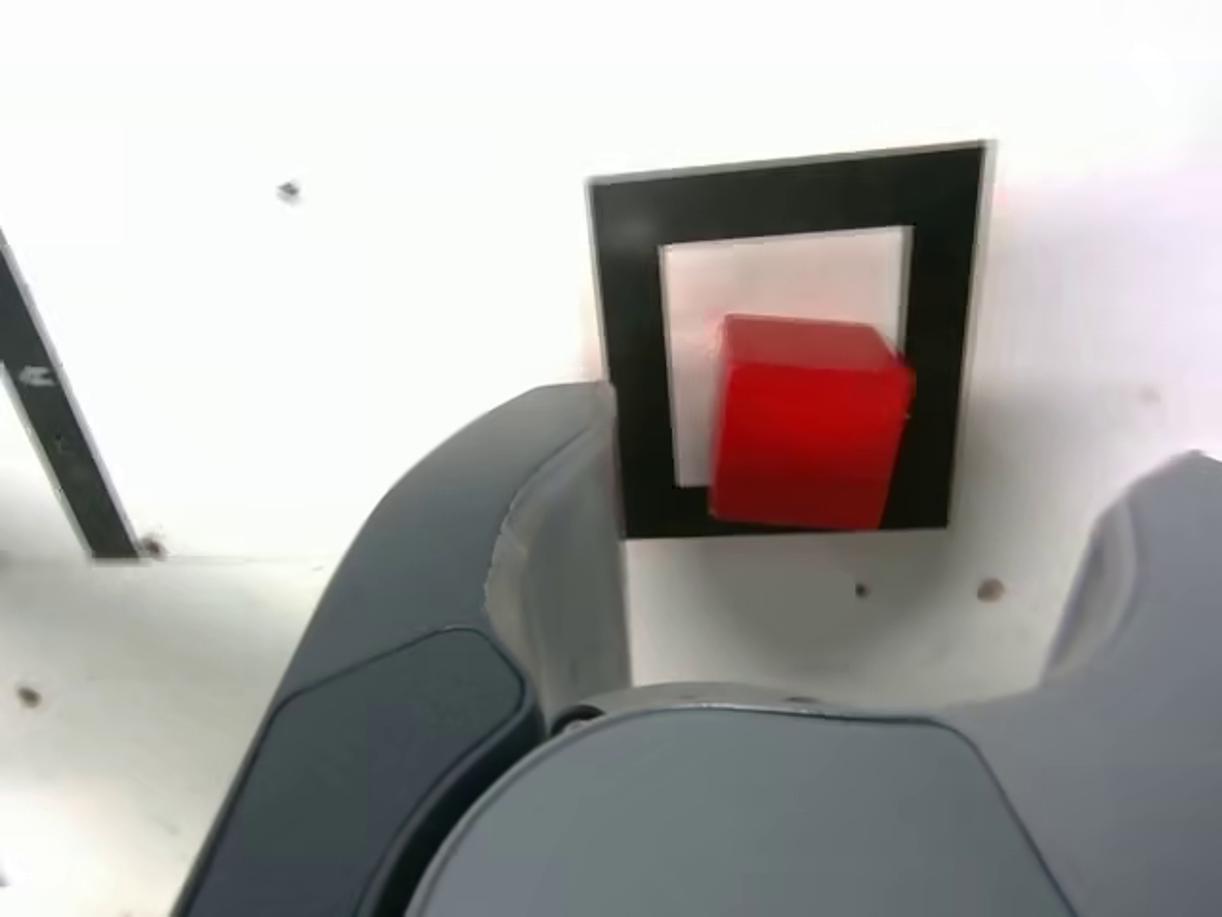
What distance is the red cube from the camera at?
A) 0.099 m B) 0.168 m

B

What does the red cube measure across?
A) 0.042 m B) 0.024 m C) 0.013 m

A

